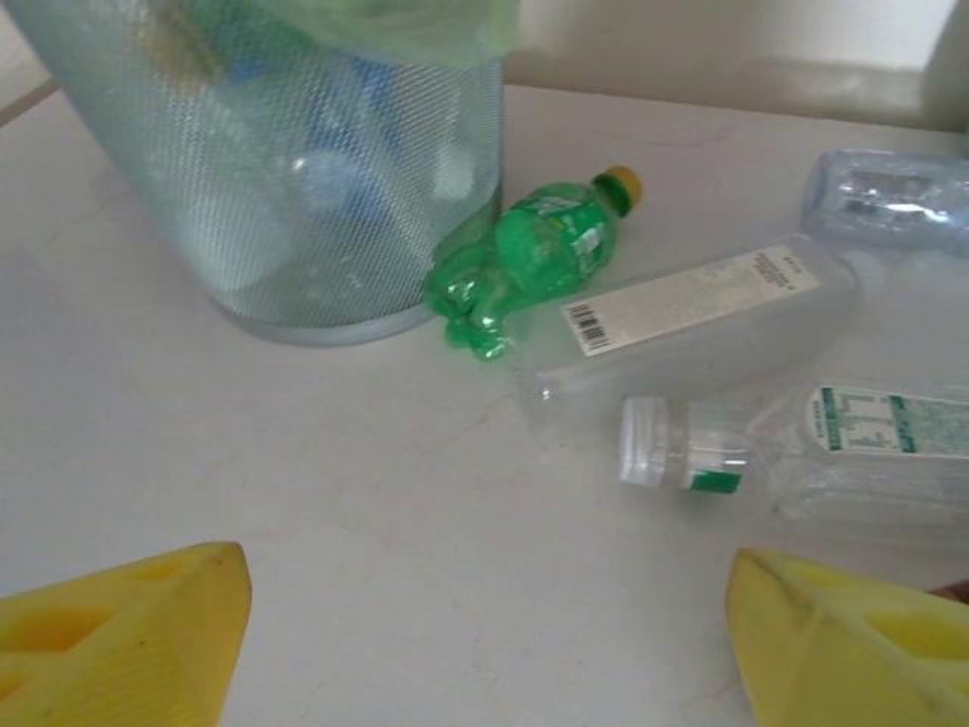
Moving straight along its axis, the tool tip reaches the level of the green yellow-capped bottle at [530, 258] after 0.242 m.
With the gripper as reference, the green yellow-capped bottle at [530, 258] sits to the right.
